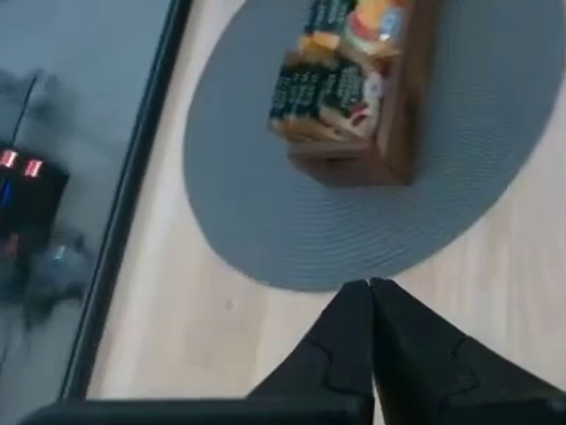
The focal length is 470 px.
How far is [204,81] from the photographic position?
0.537 metres

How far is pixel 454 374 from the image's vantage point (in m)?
0.062

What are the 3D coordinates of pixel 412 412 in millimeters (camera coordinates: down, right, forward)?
(31, 20, 72)

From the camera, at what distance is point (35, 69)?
3.160 metres

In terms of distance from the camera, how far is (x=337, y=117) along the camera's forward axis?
0.317 metres

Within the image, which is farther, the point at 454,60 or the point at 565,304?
the point at 454,60

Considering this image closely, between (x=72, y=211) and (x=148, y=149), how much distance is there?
2.223m

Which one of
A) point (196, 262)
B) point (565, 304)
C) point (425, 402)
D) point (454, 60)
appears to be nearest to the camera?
point (425, 402)

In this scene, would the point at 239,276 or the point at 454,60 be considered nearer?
the point at 454,60

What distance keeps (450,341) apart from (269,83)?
0.426 meters

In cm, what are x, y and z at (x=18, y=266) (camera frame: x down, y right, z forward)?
(28.6, -139.4, 260.6)

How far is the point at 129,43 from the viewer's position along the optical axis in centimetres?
259.4

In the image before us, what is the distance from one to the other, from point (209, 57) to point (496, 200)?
1.225 feet

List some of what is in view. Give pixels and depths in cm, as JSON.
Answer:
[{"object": "tray", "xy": [397, 104], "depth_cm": 31.8}]

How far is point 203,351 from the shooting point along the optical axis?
41.6 centimetres

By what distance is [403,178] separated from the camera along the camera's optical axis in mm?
332

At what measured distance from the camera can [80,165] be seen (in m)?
2.586

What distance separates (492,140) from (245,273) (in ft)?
0.739
